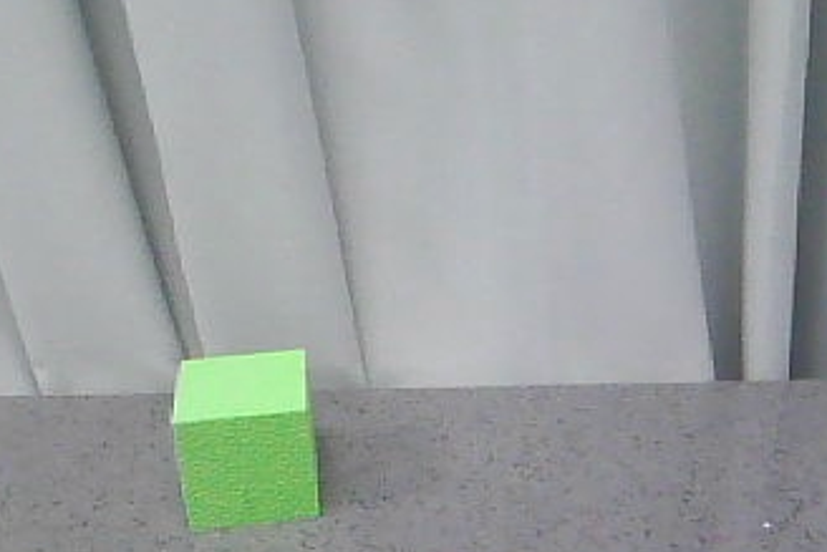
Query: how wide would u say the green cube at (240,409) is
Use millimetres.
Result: 61 mm or so.
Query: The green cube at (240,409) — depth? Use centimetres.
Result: The green cube at (240,409) sits about 56.0 cm away.
